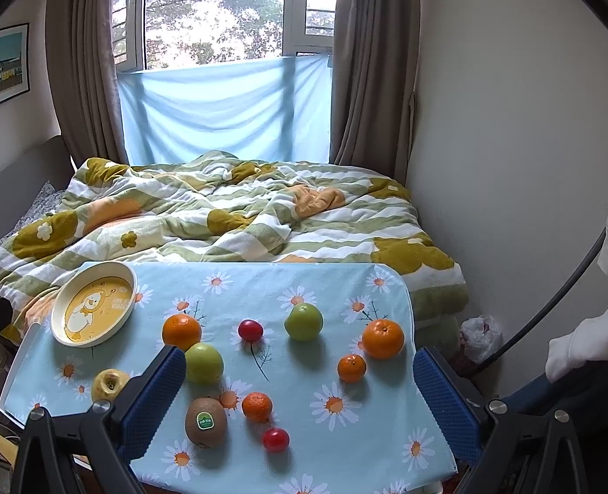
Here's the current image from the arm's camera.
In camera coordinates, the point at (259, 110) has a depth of 143.3 centimetres.
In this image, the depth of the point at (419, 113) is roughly 117.1 centimetres.
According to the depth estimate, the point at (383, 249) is 74.9 centimetres from the camera.
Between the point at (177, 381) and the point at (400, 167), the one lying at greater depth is the point at (400, 167).
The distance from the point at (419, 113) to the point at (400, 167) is 34.1 centimetres.
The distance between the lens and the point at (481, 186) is 76.5 centimetres.
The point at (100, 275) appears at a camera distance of 42.9 centimetres.
